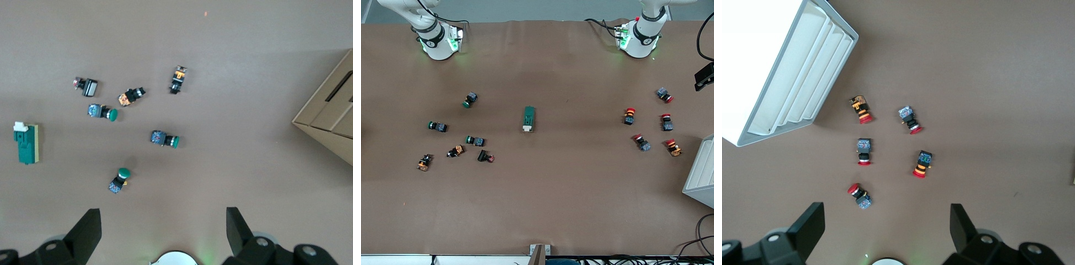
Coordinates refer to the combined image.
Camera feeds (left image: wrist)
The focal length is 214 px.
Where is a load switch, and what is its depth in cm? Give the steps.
Location: (26, 143)
Endpoints: (25, 123), (26, 163)
Apparent size = √((26 − 25)² + (163 − 123)²) = 40 px
Actual size ≈ 12.7 cm
Depth = focal length × actual size / apparent size = 214 × 12.7 / 40 = 67.9 cm
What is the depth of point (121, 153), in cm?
66.5
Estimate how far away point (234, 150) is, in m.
0.640
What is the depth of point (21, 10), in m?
0.605
